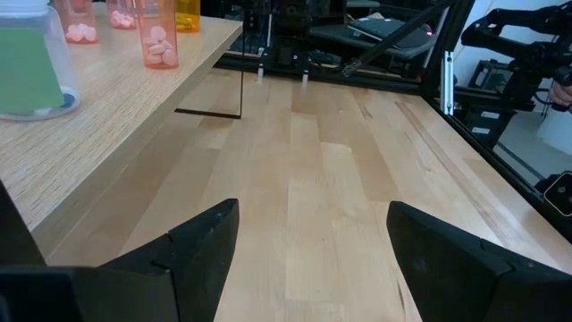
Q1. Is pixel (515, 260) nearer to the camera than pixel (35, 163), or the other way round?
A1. Pixel (515, 260)

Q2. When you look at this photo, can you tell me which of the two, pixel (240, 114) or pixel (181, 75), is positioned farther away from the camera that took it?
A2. Pixel (240, 114)

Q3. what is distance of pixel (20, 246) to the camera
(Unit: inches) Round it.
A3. 3 in

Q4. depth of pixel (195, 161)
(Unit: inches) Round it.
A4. 15 in

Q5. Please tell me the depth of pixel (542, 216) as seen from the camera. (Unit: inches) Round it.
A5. 15 in

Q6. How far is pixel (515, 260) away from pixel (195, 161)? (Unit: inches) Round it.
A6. 14 in

